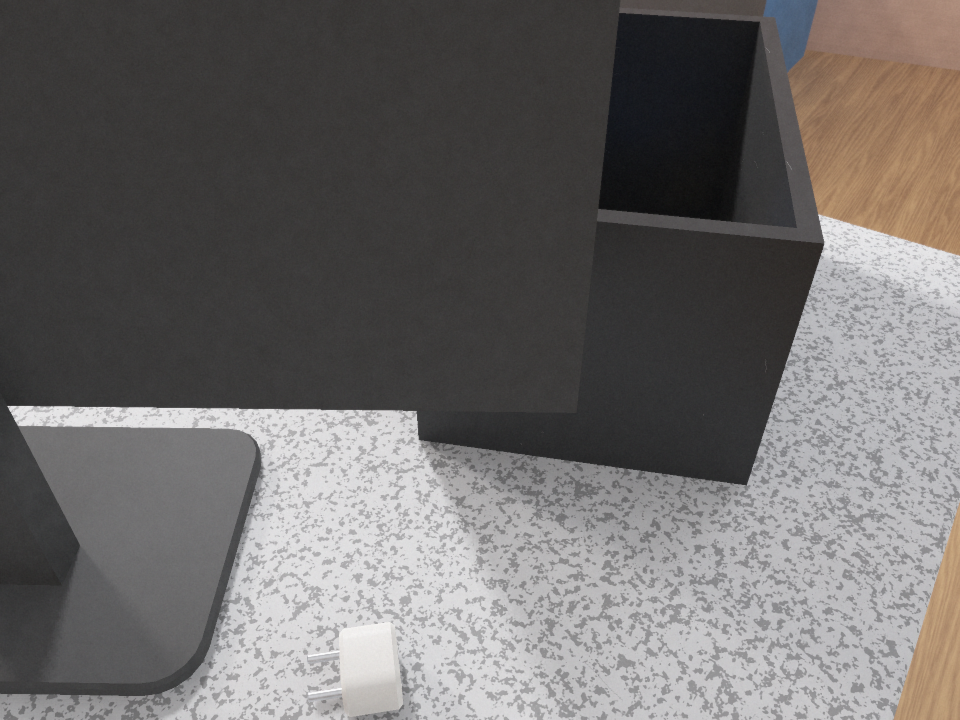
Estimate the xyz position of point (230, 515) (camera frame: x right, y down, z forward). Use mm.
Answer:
(-139, 87, 466)

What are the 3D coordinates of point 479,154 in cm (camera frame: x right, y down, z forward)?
(0.0, -7.3, 29.6)

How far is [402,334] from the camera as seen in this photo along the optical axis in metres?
0.352

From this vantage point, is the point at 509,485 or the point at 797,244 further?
the point at 509,485

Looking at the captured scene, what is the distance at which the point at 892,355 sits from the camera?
1.915 ft

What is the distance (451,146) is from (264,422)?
11.64 inches

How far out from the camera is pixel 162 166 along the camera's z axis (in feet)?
0.990

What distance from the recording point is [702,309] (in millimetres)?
420

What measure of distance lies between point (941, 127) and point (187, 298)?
2782mm

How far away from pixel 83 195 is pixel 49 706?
0.808 feet

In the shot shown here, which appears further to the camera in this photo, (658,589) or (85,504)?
(85,504)

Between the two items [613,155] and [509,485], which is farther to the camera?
[613,155]

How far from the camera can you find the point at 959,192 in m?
2.266

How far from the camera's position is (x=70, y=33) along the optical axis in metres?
0.271

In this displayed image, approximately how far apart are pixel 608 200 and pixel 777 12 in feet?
7.001

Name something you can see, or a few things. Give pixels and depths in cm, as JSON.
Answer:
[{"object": "plug", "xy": [364, 670], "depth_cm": 38.1}]

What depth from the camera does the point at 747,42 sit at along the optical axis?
60.9cm

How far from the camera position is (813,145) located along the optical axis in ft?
8.107
